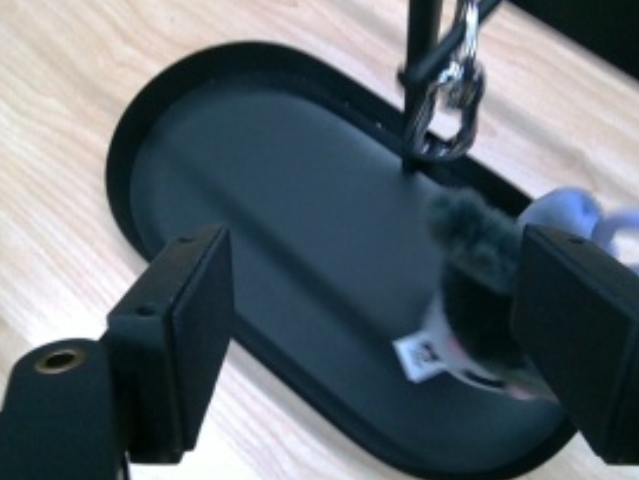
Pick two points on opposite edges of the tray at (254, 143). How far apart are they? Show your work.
Actual size ≈ 15.0 cm
Opposite edges: (268, 365), (439, 166)
Size in pixels = sqrt((439 - 268)^2 + (365 - 166)^2) = 262 px
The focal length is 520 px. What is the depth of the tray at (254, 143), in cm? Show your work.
Distance = focal length * actual size / size in pixels = 520 * 15.0 / 262 = 29.8 cm
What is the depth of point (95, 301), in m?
0.30
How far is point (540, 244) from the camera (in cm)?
9.3
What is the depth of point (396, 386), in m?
0.27
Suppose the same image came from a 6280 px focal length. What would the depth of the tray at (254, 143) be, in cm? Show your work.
Distance = focal length * actual size / size in pixels = 6280 * 15.0 / 262 = 359.5 cm
